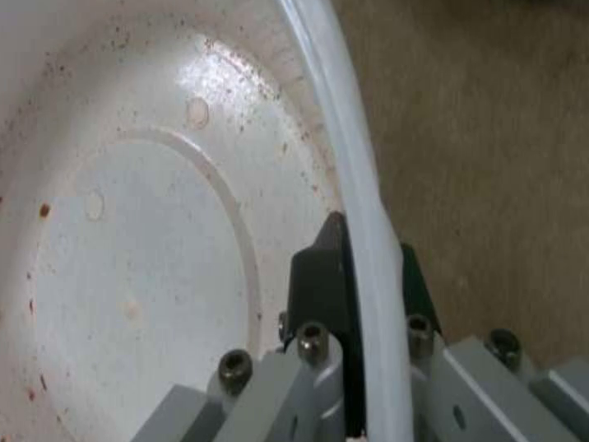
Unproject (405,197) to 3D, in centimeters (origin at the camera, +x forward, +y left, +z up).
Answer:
(69.0, -19.4, 3.0)

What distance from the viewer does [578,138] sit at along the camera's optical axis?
0.57 meters

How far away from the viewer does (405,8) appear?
2.205ft

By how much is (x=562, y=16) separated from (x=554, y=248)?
262mm

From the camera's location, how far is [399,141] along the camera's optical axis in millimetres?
688

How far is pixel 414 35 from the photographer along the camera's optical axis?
0.67m

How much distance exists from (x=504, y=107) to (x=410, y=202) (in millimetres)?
188

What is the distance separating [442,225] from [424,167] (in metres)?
0.08

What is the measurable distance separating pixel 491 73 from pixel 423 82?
0.350 feet

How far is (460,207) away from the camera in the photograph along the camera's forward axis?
0.65 meters

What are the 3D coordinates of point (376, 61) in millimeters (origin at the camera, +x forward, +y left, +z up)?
(698, -146, 213)

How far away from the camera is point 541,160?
59.5cm

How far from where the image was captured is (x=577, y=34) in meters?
0.56

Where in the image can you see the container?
[125,253]

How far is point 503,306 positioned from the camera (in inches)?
24.87
